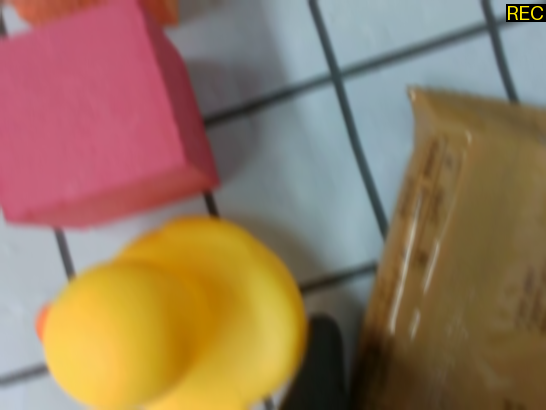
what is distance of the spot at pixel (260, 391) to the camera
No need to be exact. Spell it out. Four inches.
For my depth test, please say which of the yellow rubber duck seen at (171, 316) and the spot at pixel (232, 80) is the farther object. The spot at pixel (232, 80).
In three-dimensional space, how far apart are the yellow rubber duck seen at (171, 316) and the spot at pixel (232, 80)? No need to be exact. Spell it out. Three inches.
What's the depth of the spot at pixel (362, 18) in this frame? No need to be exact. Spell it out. Five inches.
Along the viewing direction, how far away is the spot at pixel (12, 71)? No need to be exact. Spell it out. Four inches.
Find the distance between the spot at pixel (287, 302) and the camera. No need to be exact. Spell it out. Four inches.
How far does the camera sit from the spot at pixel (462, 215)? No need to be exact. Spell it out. Four inches.
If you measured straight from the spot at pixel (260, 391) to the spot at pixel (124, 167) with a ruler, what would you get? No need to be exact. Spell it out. Two inches.
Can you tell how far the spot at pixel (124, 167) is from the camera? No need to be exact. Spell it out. Four inches.
